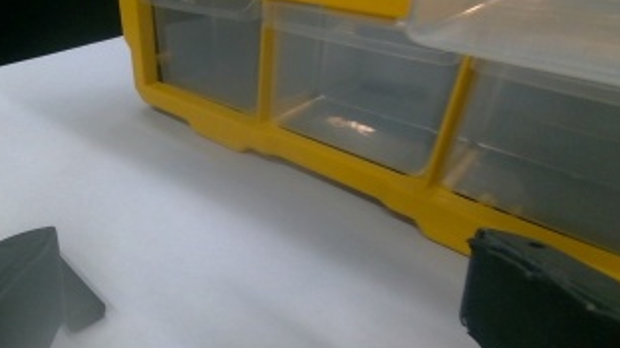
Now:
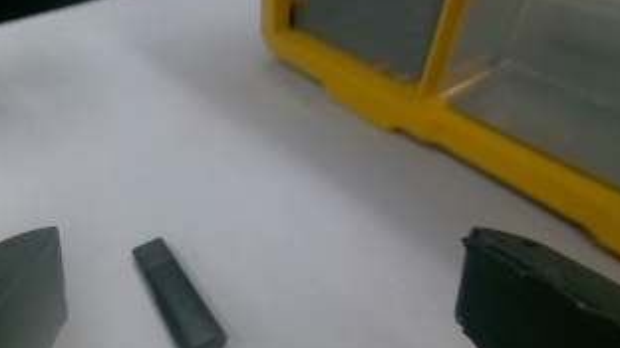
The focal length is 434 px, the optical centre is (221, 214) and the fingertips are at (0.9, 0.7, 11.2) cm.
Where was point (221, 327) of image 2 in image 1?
[103, 303]
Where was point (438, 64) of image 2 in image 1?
[266, 94]
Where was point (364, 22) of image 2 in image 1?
[214, 71]
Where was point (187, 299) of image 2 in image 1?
[74, 284]
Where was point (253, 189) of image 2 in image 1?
[132, 203]
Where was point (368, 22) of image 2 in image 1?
[216, 71]
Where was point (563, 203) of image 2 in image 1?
[365, 186]
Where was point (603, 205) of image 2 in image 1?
[386, 181]
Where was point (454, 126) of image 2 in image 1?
[286, 139]
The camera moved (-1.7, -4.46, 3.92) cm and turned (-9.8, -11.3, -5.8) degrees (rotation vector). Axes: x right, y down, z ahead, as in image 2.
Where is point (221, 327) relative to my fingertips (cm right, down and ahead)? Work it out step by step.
Match in image 1: (103, 303)
Lens distortion: small
Corrected for the turn = (103, 303) rotated by (9.8, 11.3, 5.8) degrees = (188, 218)
Parallax in y = 218 - 327 = -109 px
Pixels from centre = 218 - 214 = 4 px
Depth = (focal length × move down - pixels from centre × move ahead) / parallax = (434 × (-4.46) - 4 × 3.92) / (-109) = (-1935.64 - 15.68) / (-109) = -1951.32 / (-109) = 17.9 cm
Right of the camera = (x - centre x) × depth / focal length = (221 - 221) × 17.9 / 434 = 0.0 cm
Down from the camera = (y - centre y) × depth / focal length = (327 - 214) × 17.9 / 434 = 4.7 cm
From the fingertips = (right, down, depth) - fingertips = (0.0, 4.7, 17.9) - (0.9, 0.7, 11.2) = (-0.9, 4.0, 6.7) cm
Is that point where the fingertips would close? no
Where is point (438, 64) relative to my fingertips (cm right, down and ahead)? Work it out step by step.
Match in image 1: (266, 94)
Lens distortion: small
Corrected for the turn = (266, 94) rotated by (9.8, 11.3, 5.8) degrees = (379, 12)
Parallax in x = 379 - 438 = -59 px
Pixels from centre = 379 - 221 = 158 px
Depth = (focal length × move right - pixels from centre × move ahead) / parallax = (434 × (-1.7) - 158 × 3.92) / (-59) = (-737.8 - 619.36) / (-59) = -1357.16 / (-59) = 23.0 cm
Right of the camera = (x - centre x) × depth / focal length = (438 - 221) × 23.0 / 434 = 11.5 cm
Down from the camera = (y - centre y) × depth / focal length = (64 - 214) × 23.0 / 434 = -7.9 cm
From the fingertips = (right, down, depth) - fingertips = (11.5, -7.9, 23.0) - (0.9, 0.7, 11.2) = (10.6, -8.6, 11.8) cm
Is that point where the fingertips would close? no
